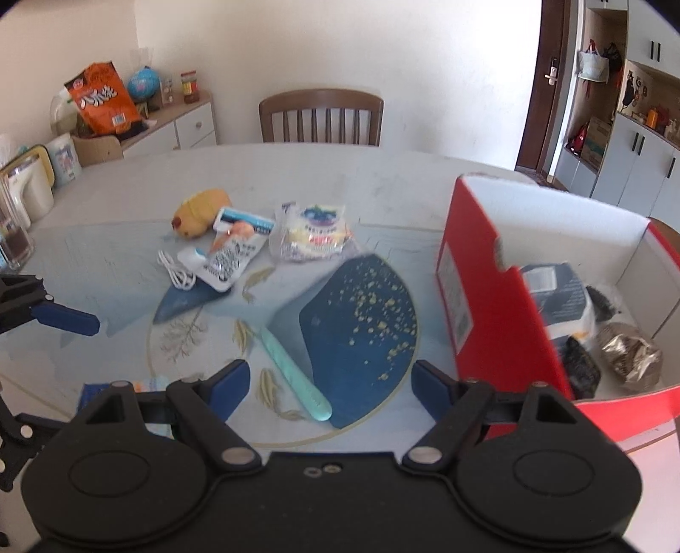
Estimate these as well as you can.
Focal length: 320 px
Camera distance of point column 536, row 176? I'd estimate 242.4cm.
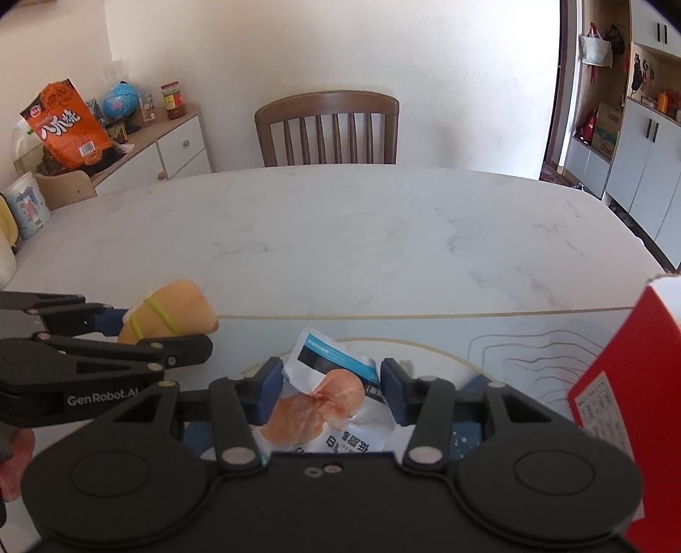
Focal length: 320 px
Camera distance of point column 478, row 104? I'd estimate 86.9cm.
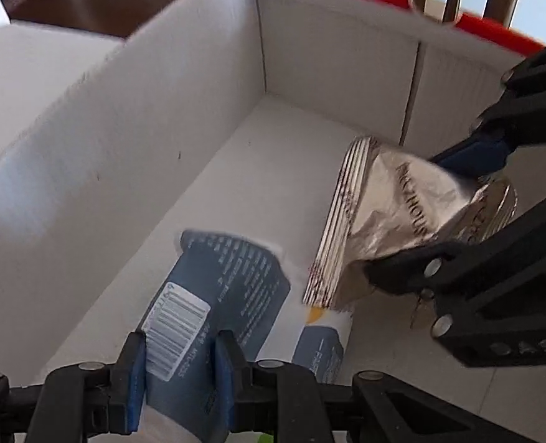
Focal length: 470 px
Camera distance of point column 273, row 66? I'd estimate 30.6cm.
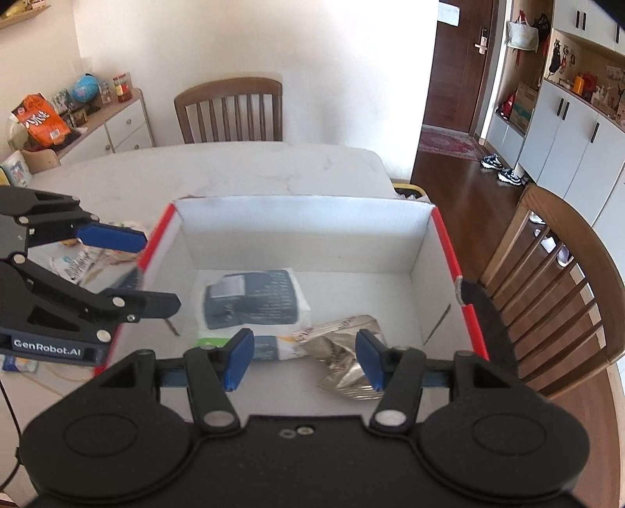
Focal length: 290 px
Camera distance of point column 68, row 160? I'd estimate 69.9cm.
